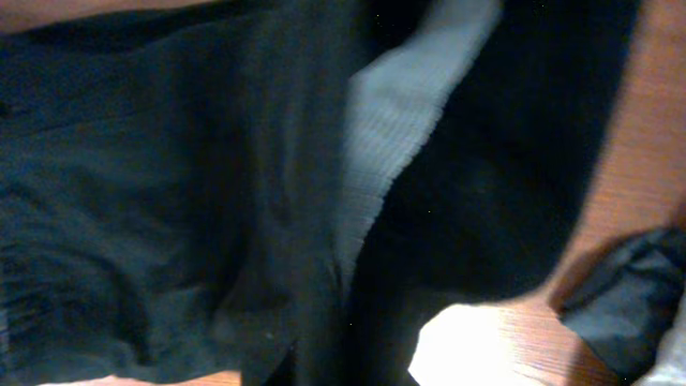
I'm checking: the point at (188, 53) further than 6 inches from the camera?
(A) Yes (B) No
A

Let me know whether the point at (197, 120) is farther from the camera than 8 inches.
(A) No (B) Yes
B

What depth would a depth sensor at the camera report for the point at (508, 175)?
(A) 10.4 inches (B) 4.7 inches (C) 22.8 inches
A

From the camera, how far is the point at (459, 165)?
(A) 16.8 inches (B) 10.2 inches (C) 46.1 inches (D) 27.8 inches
B

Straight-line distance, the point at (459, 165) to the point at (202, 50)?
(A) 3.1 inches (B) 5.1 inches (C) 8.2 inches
C

